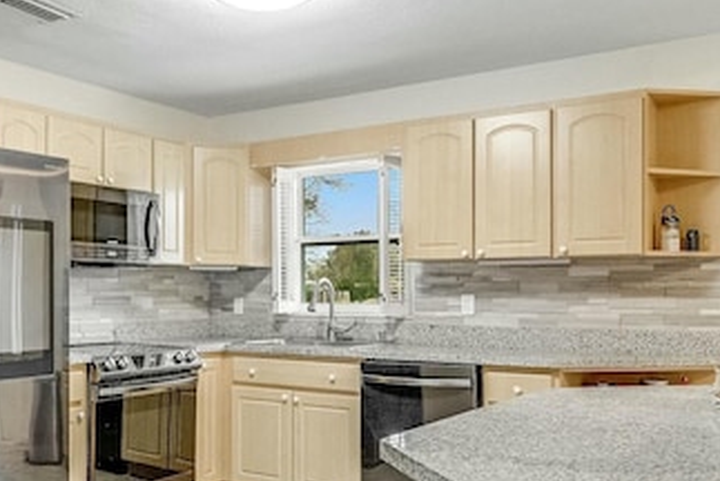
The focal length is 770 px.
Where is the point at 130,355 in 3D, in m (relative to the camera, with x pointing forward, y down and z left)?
(3.77, 0.58, 1.17)

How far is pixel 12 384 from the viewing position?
2.92m

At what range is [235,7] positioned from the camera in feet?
10.9

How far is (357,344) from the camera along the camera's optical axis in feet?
15.3

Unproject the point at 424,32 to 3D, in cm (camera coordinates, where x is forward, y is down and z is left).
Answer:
(382, -99, -29)

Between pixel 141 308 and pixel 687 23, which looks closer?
pixel 687 23

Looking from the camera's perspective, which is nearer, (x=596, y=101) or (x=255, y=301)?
(x=596, y=101)

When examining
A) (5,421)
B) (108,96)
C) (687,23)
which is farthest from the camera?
(108,96)

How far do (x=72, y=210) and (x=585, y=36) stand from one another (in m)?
2.69

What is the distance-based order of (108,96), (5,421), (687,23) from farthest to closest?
1. (108,96)
2. (687,23)
3. (5,421)

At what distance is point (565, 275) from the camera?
14.2ft

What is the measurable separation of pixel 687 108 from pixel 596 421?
8.79 ft

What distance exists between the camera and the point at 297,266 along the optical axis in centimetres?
519

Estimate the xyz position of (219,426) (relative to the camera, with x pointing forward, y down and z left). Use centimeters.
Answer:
(442, 110, 83)

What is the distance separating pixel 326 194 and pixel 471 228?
1.22 m

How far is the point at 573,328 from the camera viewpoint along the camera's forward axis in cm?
426

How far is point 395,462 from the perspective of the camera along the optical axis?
1.47 meters

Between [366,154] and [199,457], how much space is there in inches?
80.8

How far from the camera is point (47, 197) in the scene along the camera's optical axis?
3.14 m

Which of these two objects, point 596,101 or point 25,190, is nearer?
point 25,190

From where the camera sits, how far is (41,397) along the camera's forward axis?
3.03 metres

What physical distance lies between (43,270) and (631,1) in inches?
109

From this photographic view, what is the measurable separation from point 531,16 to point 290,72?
54.3 inches
